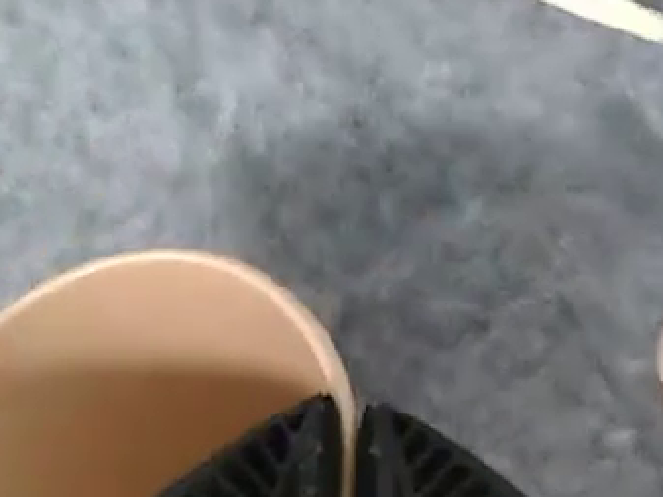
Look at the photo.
> Tell me how far into the scene the spot at <604, 462> sits, measured from the camera.
about 20.8 centimeters
> Could you tell me how far apart the spot at <604, 462> and the spot at <492, 183> really are?
about 7.7 centimeters
> What's the camera depth reading for the spot at <601, 138>?
about 17.5 centimeters
